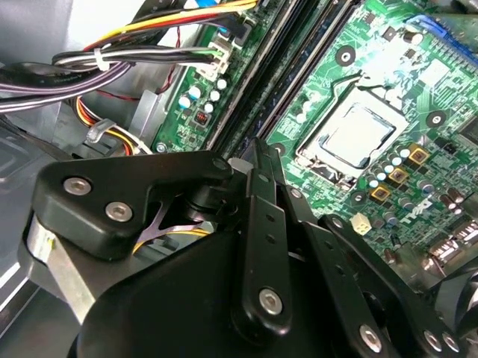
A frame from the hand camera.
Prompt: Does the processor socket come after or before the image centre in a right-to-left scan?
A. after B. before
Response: B

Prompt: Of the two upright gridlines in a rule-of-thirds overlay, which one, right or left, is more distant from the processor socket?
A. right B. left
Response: B

